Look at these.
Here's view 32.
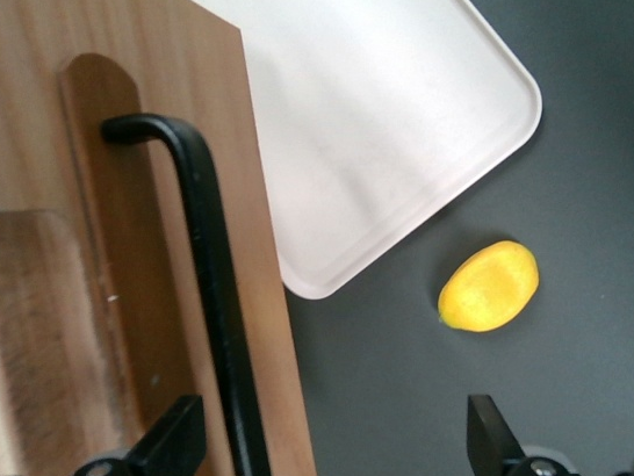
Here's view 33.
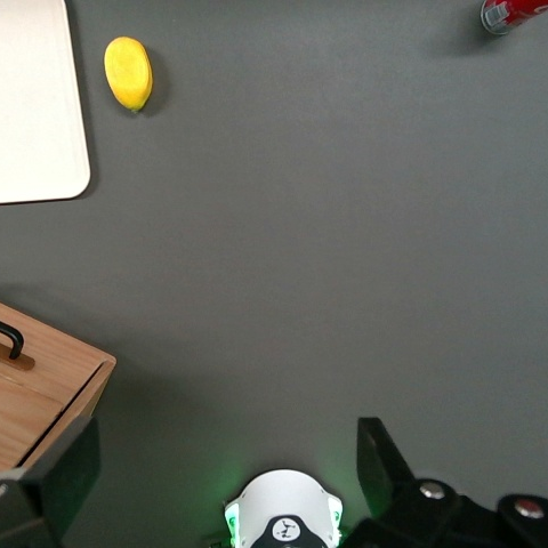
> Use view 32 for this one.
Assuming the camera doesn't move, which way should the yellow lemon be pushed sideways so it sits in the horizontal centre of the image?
left
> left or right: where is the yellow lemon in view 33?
left
